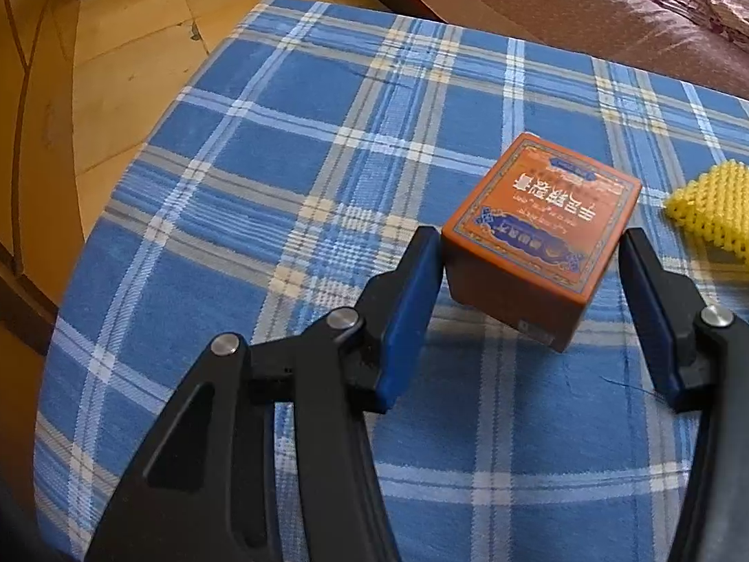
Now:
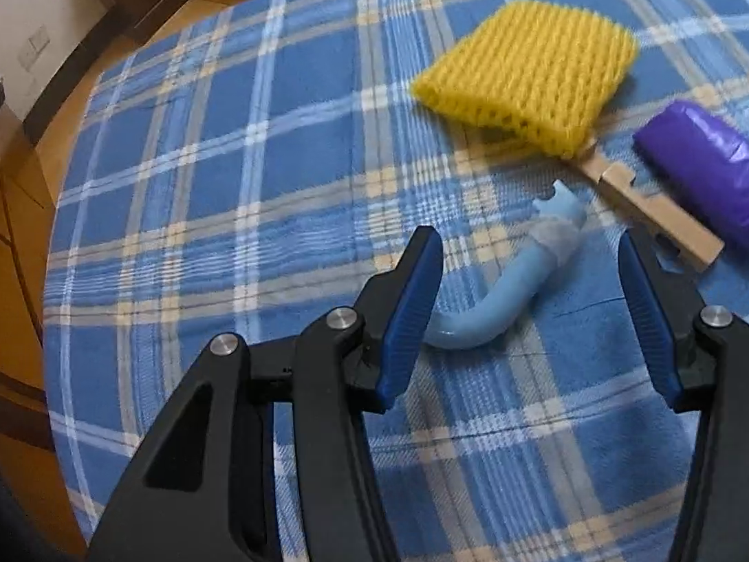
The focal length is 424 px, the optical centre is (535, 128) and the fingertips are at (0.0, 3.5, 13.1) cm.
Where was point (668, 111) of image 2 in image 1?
out of view
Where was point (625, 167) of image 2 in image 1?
out of view
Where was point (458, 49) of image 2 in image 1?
[708, 184]
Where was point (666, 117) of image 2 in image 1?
out of view
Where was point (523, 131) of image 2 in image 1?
out of view
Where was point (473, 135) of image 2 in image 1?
[702, 251]
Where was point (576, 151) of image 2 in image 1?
out of view
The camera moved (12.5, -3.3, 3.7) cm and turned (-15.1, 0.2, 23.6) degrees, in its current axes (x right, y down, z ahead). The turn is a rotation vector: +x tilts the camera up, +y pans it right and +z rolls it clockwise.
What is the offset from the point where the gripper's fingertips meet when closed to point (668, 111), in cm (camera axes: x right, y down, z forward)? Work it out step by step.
In image 1: out of view, so can't triangulate
Estimated depth ≈ 16.6 cm
Right of the camera ≈ 5.4 cm
Down from the camera ≈ -0.7 cm
Offset = (right, down, depth) − fingertips = (5.4, -0.7, 16.6) − (0.0, 3.5, 13.1) = (5.4, -4.2, 3.5) cm
Between the fingers? no
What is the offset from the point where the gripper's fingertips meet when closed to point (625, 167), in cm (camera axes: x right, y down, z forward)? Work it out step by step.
In image 1: out of view, so can't triangulate
Estimated depth ≈ 15.8 cm
Right of the camera = (x − centre x) × depth ÷ focal length = (625 − 535) × 15.8 ÷ 424 = 3.4 cm
Down from the camera = (y − centre y) × depth ÷ focal length = (167 − 128) × 15.8 ÷ 424 = 1.5 cm
Offset = (right, down, depth) − fingertips = (3.4, 1.5, 15.8) − (0.0, 3.5, 13.1) = (3.4, -2.0, 2.7) cm
Between the fingers? no
